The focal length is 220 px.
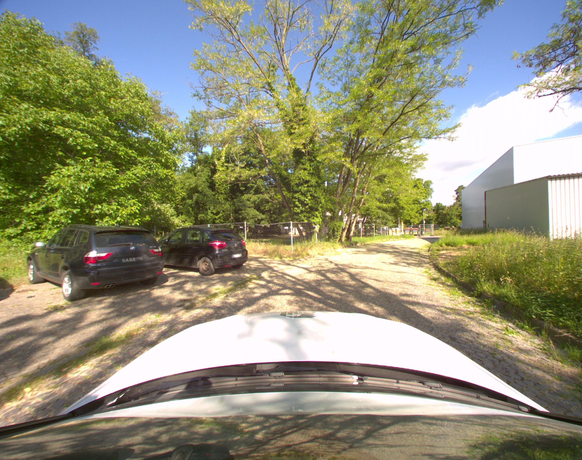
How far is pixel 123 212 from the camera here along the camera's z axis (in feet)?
36.3

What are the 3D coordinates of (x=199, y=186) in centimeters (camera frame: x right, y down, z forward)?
(-1165, -506, 2655)

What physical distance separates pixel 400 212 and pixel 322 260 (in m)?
40.0

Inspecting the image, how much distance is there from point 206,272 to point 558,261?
8799 millimetres

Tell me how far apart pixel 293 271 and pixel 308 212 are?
7.76 metres

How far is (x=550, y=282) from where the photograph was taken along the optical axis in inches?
165

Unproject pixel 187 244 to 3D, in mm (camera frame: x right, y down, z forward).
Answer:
(-3770, 547, 7624)

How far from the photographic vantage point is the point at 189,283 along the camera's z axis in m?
6.52

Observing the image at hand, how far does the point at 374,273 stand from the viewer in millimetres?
7575

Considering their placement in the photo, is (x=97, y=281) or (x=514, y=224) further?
(x=514, y=224)

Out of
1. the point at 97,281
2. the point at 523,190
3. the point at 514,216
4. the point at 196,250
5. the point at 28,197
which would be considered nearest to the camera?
the point at 97,281

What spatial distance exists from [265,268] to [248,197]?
25.2 m

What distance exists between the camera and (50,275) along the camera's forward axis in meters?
6.23

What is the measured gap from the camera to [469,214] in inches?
2737

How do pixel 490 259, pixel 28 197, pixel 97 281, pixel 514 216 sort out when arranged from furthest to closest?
pixel 514 216, pixel 28 197, pixel 490 259, pixel 97 281

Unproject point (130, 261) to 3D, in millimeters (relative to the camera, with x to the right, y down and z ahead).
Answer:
(-3866, 747, 5101)

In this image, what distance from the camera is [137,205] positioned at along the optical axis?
13849mm

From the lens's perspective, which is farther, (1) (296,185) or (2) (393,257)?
(1) (296,185)

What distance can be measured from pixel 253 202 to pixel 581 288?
31.4 m

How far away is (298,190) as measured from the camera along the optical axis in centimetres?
1475

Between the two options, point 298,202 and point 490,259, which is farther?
point 298,202

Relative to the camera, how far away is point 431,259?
448 inches

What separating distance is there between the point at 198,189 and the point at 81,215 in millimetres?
19293
